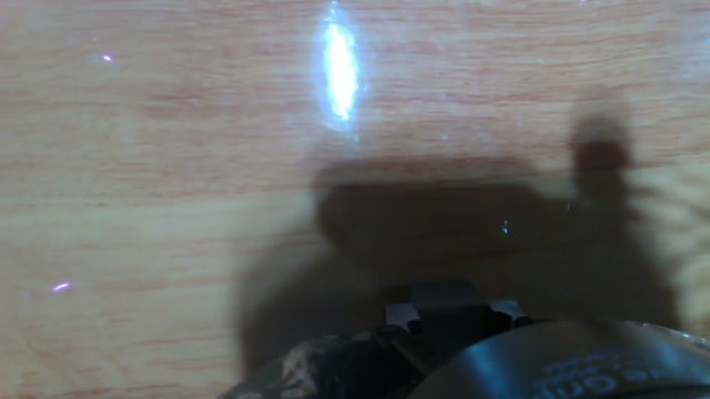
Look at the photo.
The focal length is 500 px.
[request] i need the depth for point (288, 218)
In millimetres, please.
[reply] approximately 220 mm
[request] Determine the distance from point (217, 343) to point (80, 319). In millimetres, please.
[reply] approximately 61 mm
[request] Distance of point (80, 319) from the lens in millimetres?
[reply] approximately 224 mm
